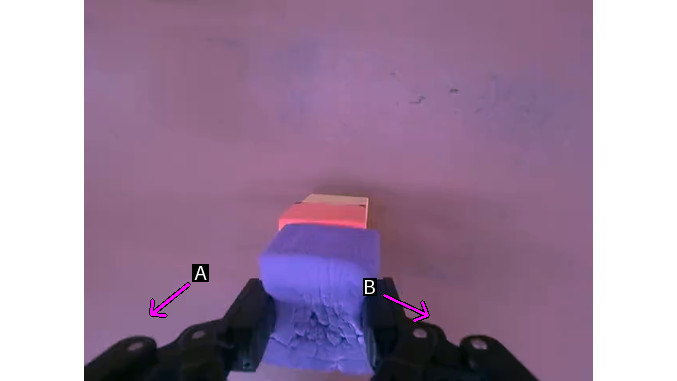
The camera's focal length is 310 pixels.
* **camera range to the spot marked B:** 0.342 metres
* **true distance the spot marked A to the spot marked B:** 0.335 metres
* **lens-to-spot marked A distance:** 0.380 metres
